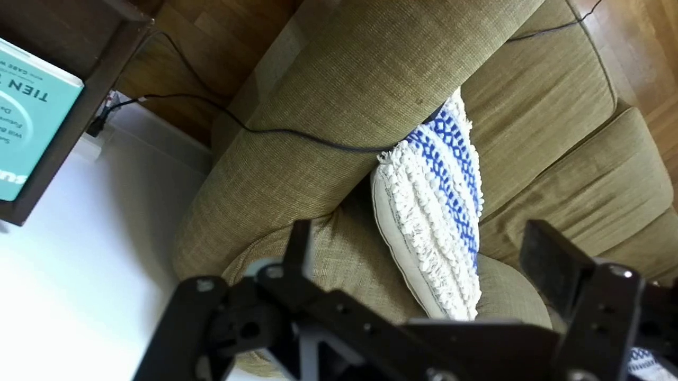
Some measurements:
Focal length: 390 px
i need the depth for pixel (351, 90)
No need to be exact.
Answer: 60 cm
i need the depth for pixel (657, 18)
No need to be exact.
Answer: 133 cm
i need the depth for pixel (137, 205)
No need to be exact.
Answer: 90 cm
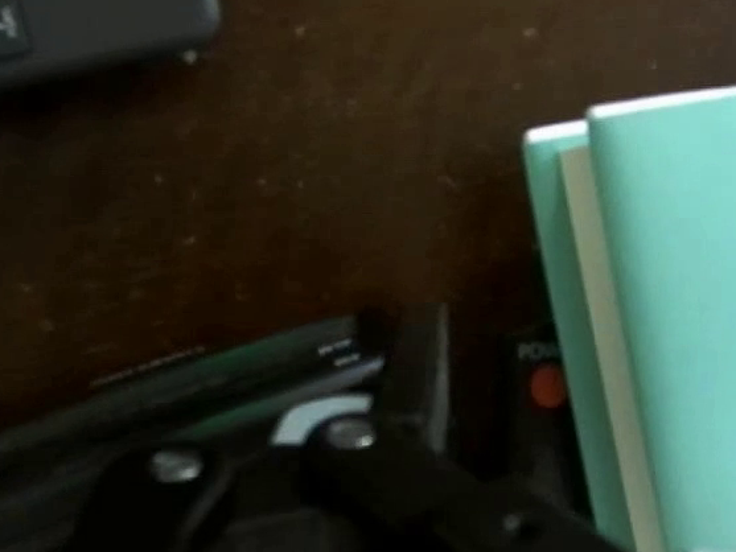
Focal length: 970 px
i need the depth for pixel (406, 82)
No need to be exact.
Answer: 20 cm
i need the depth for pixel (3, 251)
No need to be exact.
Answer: 19 cm
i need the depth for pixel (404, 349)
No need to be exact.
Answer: 14 cm
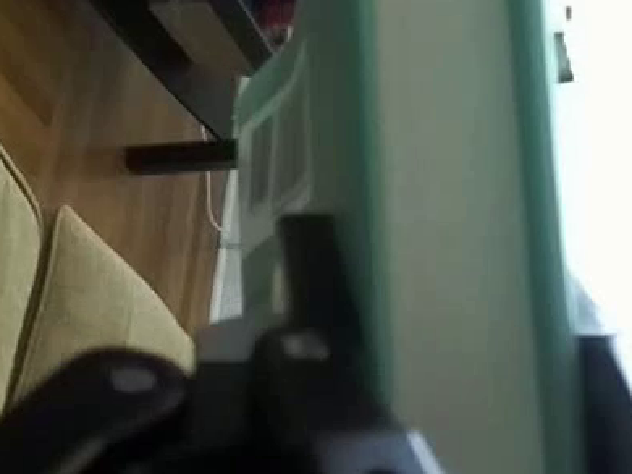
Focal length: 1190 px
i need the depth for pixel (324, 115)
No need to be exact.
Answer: 17 cm
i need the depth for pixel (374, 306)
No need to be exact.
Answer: 14 cm
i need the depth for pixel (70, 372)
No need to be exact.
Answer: 12 cm
